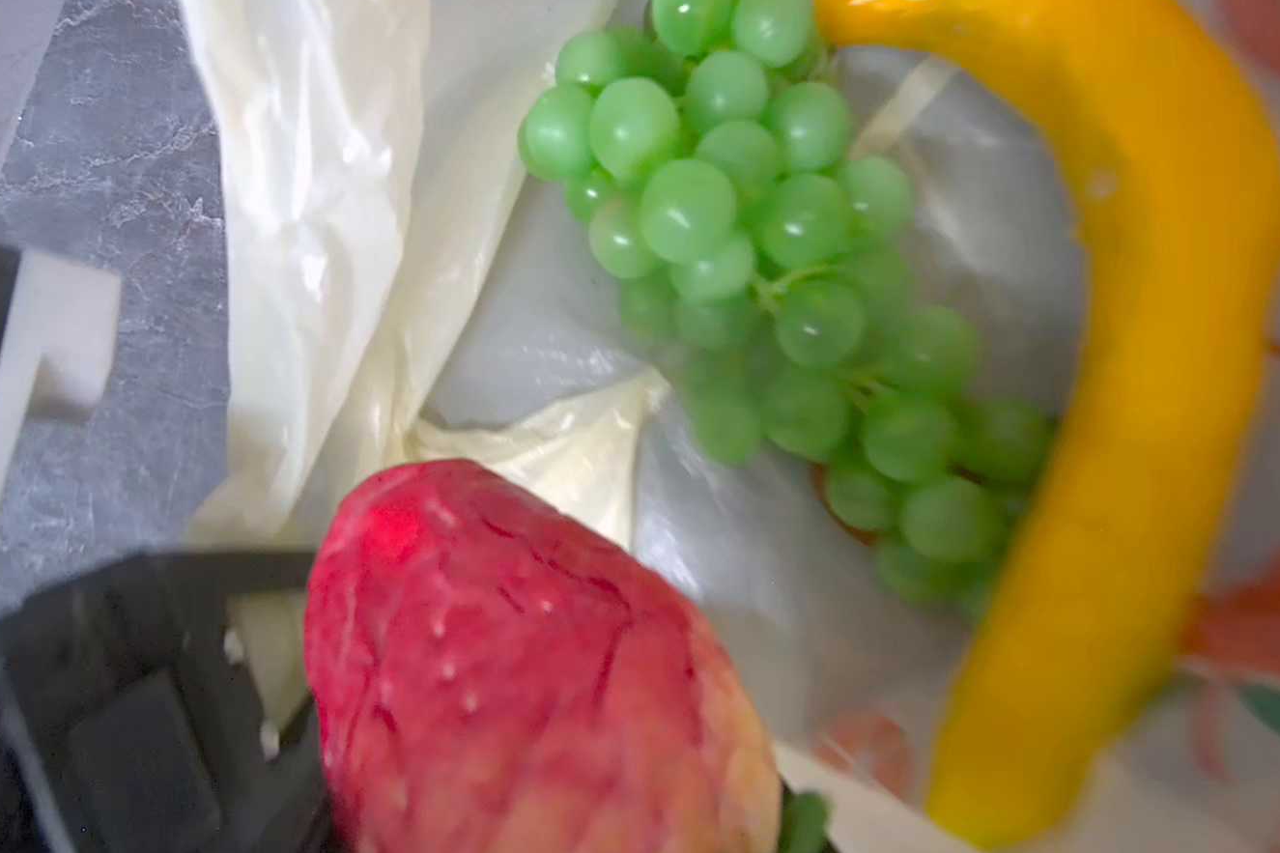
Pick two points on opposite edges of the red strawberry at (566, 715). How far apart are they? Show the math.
Real span: about 4.6 cm
Endpoints: (324, 761), (739, 684)
Span in pixels = sqrt((739 - 324)^2 + (761 - 684)^2) = 422 px
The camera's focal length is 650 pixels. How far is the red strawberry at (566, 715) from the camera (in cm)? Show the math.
Distance = focal length * real span / span in pixels = 650 * 4.6 / 422 = 7.1 cm
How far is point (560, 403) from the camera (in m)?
0.201
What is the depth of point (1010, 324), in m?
0.163
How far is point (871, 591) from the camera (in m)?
0.168
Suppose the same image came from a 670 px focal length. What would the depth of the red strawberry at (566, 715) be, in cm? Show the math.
Distance = focal length * real span / span in pixels = 670 * 4.6 / 422 = 7.3 cm
